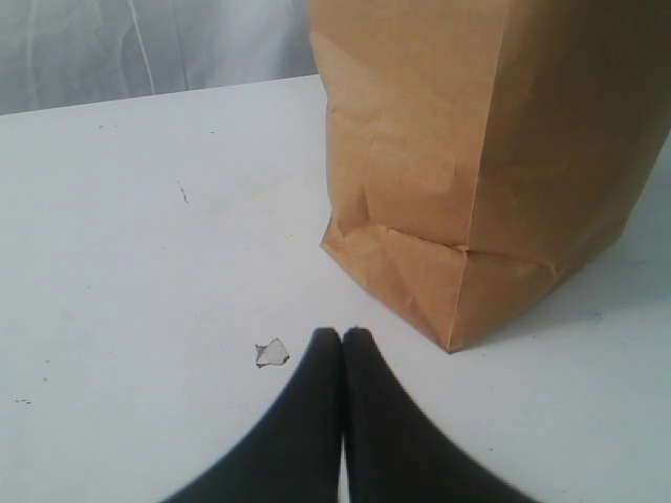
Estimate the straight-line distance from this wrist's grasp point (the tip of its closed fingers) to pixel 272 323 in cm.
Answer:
22.1

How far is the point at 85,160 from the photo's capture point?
508 millimetres

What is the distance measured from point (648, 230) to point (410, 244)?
25.3cm

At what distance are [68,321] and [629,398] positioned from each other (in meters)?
0.341

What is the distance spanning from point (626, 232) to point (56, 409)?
1.424 ft

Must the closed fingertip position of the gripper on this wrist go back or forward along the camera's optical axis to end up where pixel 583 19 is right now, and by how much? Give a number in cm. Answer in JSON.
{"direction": "forward", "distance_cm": 9.2}

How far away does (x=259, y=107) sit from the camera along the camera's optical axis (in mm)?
641

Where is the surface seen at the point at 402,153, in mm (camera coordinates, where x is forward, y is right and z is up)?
(283, 37, 41)

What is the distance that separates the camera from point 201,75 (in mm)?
722

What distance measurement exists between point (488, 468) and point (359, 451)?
8.71 inches

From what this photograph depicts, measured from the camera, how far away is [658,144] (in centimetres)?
30.0

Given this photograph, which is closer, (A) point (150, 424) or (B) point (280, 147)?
(A) point (150, 424)

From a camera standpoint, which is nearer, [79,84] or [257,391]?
[257,391]

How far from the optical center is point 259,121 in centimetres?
60.4

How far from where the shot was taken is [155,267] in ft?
1.238

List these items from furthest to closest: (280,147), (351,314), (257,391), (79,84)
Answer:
(79,84) → (280,147) → (351,314) → (257,391)

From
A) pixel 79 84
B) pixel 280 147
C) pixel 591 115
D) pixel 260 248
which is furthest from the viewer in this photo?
pixel 79 84

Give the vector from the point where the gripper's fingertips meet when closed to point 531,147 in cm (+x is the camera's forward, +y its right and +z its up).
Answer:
(13.0, 9.3, 7.1)

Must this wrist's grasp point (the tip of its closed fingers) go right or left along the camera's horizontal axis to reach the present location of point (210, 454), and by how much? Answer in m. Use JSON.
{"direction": "left", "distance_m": 0.063}

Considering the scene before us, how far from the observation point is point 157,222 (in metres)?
0.425

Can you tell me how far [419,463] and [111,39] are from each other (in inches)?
27.91

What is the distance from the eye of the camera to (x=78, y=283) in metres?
0.361

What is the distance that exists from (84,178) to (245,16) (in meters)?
0.347

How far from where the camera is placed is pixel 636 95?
0.253m

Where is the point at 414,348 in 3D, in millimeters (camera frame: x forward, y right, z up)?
(322, 50, -75)

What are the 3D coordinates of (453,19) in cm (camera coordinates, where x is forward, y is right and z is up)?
(22.7, 5.2, 9.1)

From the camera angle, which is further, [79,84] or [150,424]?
[79,84]
